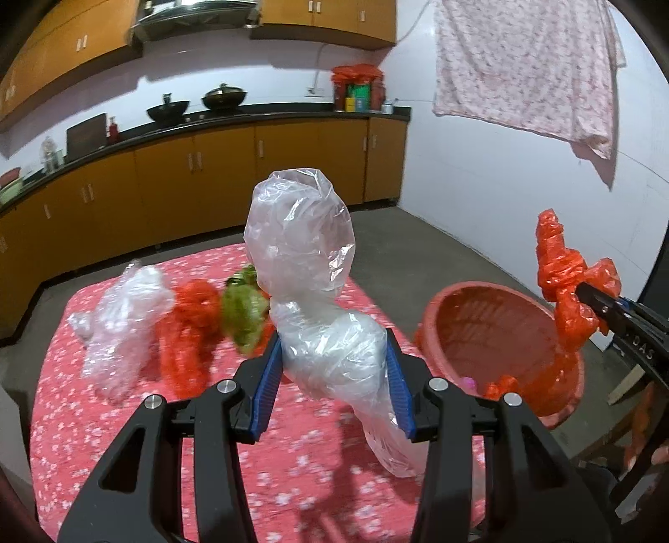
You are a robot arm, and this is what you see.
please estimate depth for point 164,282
I'd estimate 0.23 meters.

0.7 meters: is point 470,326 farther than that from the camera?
No.

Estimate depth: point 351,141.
It's 1.65 meters away.

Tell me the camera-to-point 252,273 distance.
It's roughly 0.34 meters from the lens.

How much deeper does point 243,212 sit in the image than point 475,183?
Just about 0.21 meters.

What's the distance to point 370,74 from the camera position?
I'd say 1.69 meters.

